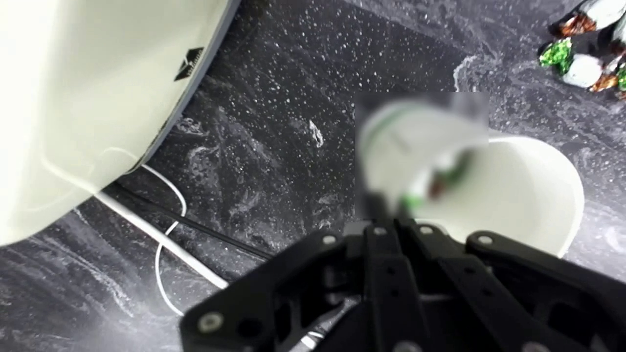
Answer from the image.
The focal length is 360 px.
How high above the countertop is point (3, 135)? Roughly 16.8 centimetres
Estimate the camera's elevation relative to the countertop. Roughly 28.9 centimetres
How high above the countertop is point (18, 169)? Roughly 16.1 centimetres
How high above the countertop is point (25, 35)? Roughly 16.8 centimetres
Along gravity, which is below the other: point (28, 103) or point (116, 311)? Point (116, 311)
